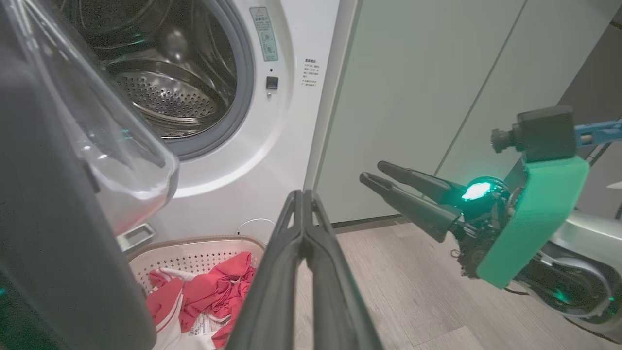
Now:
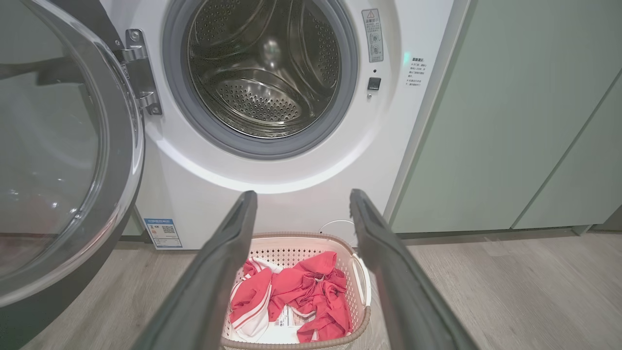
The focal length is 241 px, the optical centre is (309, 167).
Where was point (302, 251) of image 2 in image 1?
[217, 254]
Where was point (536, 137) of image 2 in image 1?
[425, 131]
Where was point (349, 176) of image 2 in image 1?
[261, 173]
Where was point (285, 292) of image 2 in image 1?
[199, 299]
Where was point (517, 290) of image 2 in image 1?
[420, 264]
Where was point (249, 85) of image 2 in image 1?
[156, 79]
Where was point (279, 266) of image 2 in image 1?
[193, 273]
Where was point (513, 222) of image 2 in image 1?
hidden
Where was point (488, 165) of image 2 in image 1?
[388, 157]
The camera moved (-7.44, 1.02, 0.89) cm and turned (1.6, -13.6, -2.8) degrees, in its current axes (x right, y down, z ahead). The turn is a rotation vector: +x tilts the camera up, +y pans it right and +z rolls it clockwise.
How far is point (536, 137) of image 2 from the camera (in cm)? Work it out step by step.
In image 1: (425, 131)
Lens distortion: too large to triangulate
Depth ≈ 54.5 cm
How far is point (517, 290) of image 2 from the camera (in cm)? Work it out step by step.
In image 1: (420, 264)
Lens distortion: too large to triangulate
Depth ≈ 65.1 cm
